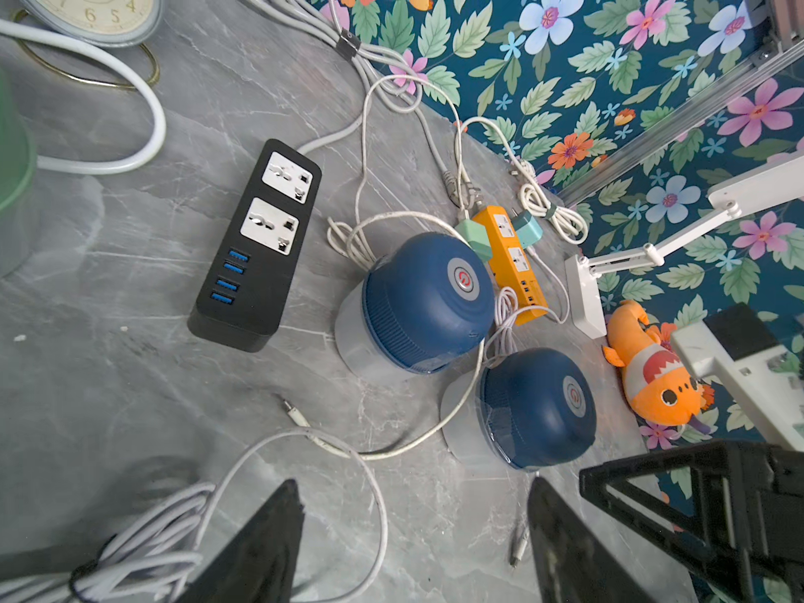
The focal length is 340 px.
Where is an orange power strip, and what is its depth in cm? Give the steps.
Position in the image: (509, 265)
Endpoints: (485, 208), (527, 305)
Apparent size = √((527 - 485)² + (305 - 208)²) = 106 px
Real size ≈ 13.6 cm
Distance from the camera = focal length × real size / apparent size = 340 × 13.6 / 106 = 43.6 cm
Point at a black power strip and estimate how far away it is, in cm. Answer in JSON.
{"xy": [237, 310], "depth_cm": 20.8}
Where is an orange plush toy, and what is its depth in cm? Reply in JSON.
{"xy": [663, 392], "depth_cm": 53.5}
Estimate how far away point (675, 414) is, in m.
0.53
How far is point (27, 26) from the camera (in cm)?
21.9
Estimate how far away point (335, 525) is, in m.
0.22
